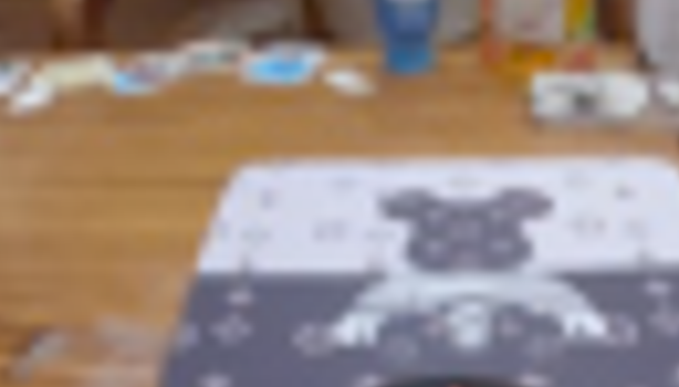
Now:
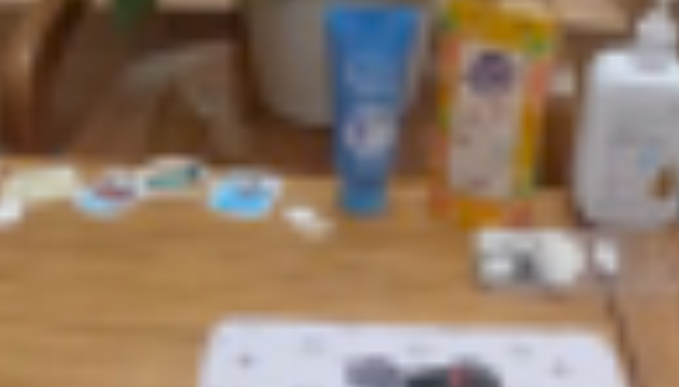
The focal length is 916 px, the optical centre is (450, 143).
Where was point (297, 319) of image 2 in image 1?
[328, 160]
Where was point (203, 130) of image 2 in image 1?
hidden
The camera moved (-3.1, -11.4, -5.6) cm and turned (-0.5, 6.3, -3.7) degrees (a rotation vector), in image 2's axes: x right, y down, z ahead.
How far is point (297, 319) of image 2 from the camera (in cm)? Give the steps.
Match in image 1: (328, 160)
Lens distortion: small
With the camera's turn undone = (328, 160) rotated by (0.5, -6.3, 3.7) degrees = (223, 141)
Shift in y = 141 - 319 = -178 px
Pixels from centre = 141 - 143 = -2 px
Depth = (focal length · move down - pixels from centre · move ahead) / shift = (916 · (-11.4) - (-2) · (-5.6)) / (-178) = (-10442.4 - 11.2) / (-178) = -10453.6 / (-178) = 58.7 cm
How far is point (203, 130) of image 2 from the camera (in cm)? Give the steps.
Match in image 1: hidden, so can't triangulate
Depth by eye ≈ 118.6 cm
